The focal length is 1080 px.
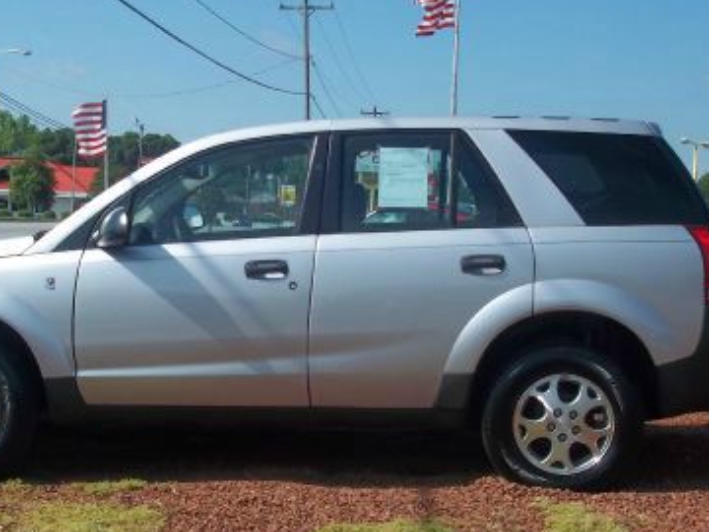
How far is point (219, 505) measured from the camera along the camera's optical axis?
481cm

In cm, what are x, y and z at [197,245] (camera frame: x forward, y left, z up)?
(515, 75, 10)

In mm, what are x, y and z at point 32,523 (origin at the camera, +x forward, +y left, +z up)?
(4559, 1358, -1083)

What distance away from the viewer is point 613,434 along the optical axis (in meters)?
5.05

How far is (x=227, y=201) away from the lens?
5241 millimetres

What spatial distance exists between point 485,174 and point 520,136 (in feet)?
0.89

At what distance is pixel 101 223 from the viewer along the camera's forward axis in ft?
17.0

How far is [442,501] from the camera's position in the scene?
4942mm

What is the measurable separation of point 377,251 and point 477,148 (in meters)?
0.73

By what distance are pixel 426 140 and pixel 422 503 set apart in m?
1.73

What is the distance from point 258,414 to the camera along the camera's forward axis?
5176 mm

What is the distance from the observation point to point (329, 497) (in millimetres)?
4978

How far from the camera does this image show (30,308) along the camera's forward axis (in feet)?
16.6

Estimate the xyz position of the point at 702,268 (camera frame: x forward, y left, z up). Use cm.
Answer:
(514, -163, -1)

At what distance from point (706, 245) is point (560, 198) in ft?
2.33

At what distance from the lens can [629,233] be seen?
16.9 ft

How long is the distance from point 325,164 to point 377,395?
1.14 meters

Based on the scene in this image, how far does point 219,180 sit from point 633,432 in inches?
90.1
